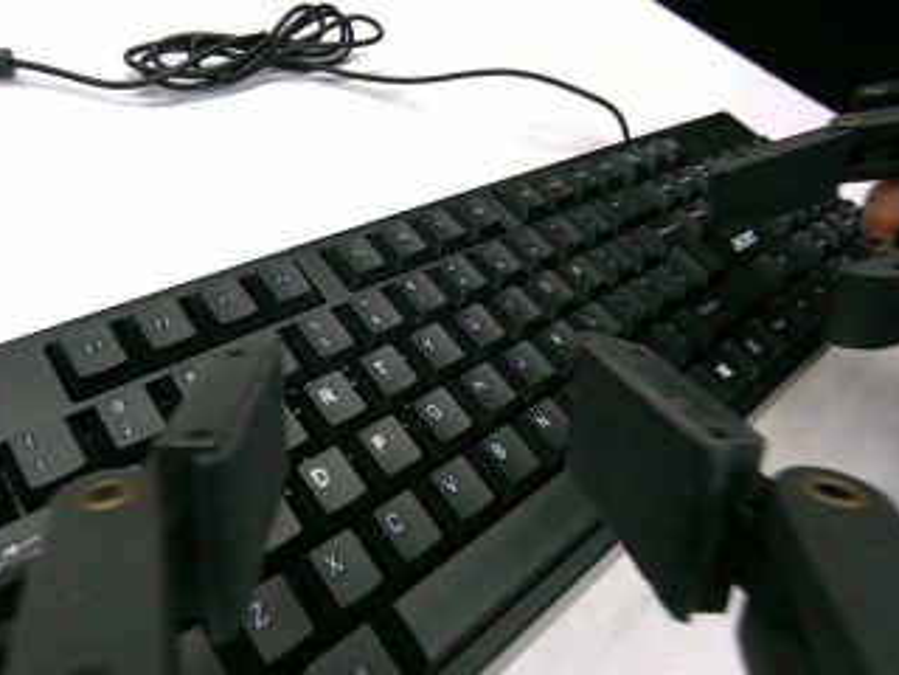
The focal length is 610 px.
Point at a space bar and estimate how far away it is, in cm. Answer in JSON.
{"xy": [436, 617], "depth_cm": 13.4}
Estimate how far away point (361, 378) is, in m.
0.168
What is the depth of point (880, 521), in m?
0.060
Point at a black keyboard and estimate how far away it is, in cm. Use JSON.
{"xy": [436, 532], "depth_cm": 14.5}
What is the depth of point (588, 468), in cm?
9.8
